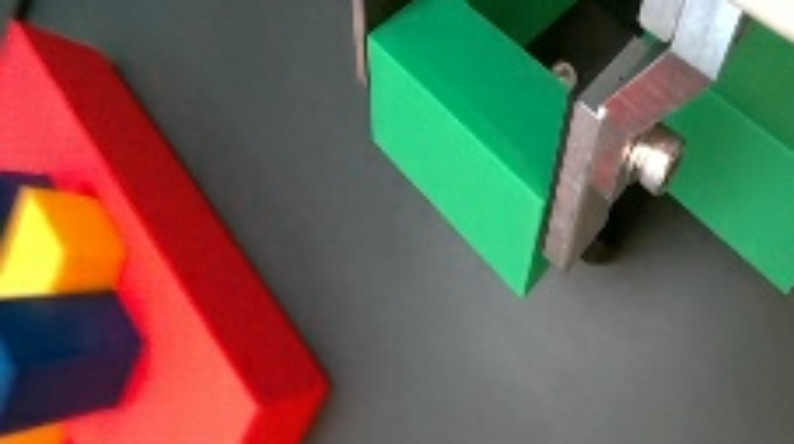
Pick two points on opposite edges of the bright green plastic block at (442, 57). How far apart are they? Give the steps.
Real size ≈ 5.1 cm
Endpoints: (370, 46), (550, 74)
Apparent size = √((550 - 370)² + (74 - 46)²) = 182 px
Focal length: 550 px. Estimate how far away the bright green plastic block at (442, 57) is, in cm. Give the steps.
Depth = focal length × real size / apparent size = 550 × 5.1 / 182 = 15.4 cm
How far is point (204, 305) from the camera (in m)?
0.246
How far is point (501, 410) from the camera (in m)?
0.237
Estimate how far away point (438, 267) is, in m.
0.251
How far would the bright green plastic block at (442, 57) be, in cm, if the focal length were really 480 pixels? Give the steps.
Depth = focal length × real size / apparent size = 480 × 5.1 / 182 = 13.5 cm
